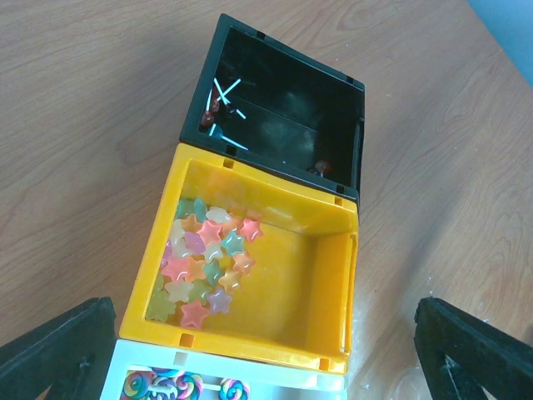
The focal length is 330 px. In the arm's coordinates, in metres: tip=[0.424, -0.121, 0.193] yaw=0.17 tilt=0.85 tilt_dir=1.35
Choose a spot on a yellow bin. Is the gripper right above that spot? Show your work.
Yellow bin: at (289, 317)
Spot straight below the gripper: (175, 317)
Offset right in the picture ≈ 0.099 m
Offset up in the picture ≈ 0.000 m
Picture right, in the arm's axes = (cos(yaw), sin(yaw)) = (cos(0.17), sin(0.17)) = (0.986, 0.169)
Picture up, in the arm's axes = (-sin(yaw), cos(yaw)) = (-0.169, 0.986)
Move = offset right × picture right + offset up × picture up = 0.099 × (0.986, 0.169) + 0.000 × (-0.169, 0.986) = (0.098, 0.017) m
Target = tip + move = (0.424, -0.121) + (0.098, 0.017) = (0.522, -0.104) m
Distance to move = √(0.098² + 0.017²) = 0.099 m
Lined up (within 0.02 m)? 0.099 ≥ 0.02, so no
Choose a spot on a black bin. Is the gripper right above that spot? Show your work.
Black bin: at (293, 110)
Spot straight below the gripper: (175, 317)
Offset right in the picture ≈ 0.098 m
Offset up in the picture ≈ 0.199 m
Picture right, in the arm's axes = (cos(yaw), sin(yaw)) = (cos(0.17), sin(0.17)) = (0.986, 0.169)
Picture up, in the arm's axes = (-sin(yaw), cos(yaw)) = (-0.169, 0.986)
Move = offset right × picture right + offset up × picture up = 0.098 × (0.986, 0.169) + 0.199 × (-0.169, 0.986) = (0.063, 0.213) m
Target = tip + move = (0.424, -0.121) + (0.063, 0.213) = (0.487, 0.092) m
Distance to move = √(0.063² + 0.213²) = 0.222 m
Lined up (within 0.02 m)? 0.222 ≥ 0.02, so no
